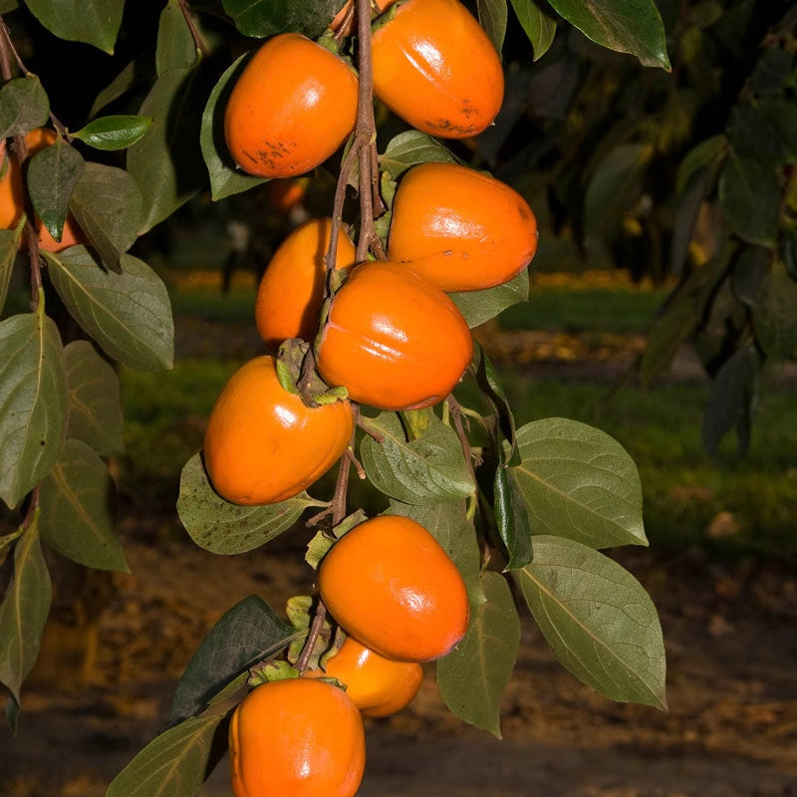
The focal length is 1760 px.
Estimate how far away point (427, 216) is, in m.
0.84
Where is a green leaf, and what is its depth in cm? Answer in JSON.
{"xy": [169, 145], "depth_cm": 100.9}
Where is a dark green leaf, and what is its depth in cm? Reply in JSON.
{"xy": [597, 620], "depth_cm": 91.7}
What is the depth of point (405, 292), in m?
0.80
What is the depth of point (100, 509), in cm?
107.2
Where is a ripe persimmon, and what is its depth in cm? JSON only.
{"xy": [394, 340], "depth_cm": 78.6}
